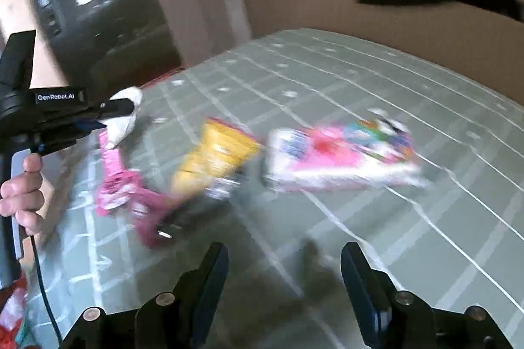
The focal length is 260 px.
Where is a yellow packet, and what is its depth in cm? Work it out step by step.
Position in the image: (224, 146)
Endpoints: (198, 191), (236, 128)
Size in pixels = √((236 - 198)² + (191 - 128)²) = 74 px
Physical size ≈ 5.5 cm
Distance = focal length · physical size / size in pixels = 260 · 5.5 / 74 = 19.3 cm
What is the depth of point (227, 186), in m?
0.202
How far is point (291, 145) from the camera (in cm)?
20.0
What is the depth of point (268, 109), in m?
0.282
